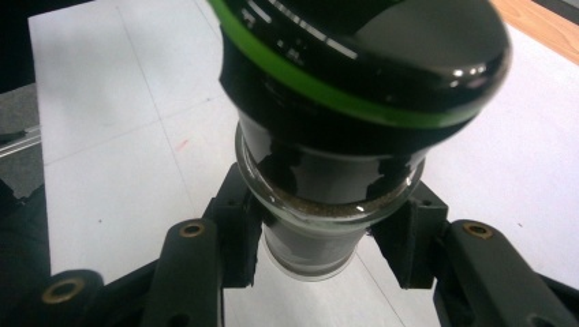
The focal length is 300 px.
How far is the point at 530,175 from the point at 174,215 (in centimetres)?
28.4

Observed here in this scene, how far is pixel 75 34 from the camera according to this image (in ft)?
1.179

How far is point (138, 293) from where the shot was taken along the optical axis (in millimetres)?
61

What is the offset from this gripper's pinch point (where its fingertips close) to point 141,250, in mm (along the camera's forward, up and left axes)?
(106, -58, 118)

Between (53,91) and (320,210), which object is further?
(53,91)

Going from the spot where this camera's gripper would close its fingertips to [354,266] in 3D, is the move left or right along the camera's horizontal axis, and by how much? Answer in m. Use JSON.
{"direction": "right", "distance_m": 0.036}

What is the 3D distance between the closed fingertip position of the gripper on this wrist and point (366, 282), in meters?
0.122

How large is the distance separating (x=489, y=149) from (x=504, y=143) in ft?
0.050

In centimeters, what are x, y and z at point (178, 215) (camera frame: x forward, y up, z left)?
(23.1, -4.1, 8.6)

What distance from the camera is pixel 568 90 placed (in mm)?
278

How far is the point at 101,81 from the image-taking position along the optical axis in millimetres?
315

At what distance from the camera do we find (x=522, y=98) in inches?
10.86

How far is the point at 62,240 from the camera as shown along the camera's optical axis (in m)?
0.225

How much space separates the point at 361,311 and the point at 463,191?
12.2 centimetres

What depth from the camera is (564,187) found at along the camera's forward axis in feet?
0.746

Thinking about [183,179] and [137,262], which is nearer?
[137,262]

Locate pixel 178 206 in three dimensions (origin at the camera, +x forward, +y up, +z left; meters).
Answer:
(0.236, -0.035, 0.088)

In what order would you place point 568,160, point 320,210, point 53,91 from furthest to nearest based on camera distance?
point 53,91 → point 568,160 → point 320,210

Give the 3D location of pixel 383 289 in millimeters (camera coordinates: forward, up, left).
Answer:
(196, -84, -62)

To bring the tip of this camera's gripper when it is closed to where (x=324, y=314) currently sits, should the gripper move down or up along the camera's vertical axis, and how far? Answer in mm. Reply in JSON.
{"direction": "down", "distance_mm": 91}

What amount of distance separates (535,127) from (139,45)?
16.30 inches

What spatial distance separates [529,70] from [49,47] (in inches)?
20.79

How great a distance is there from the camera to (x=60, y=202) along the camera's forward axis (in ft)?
0.794

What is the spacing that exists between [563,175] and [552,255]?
72 millimetres

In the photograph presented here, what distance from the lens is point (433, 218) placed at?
73mm

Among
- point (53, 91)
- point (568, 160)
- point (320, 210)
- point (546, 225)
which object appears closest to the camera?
point (320, 210)

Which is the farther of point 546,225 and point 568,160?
point 568,160
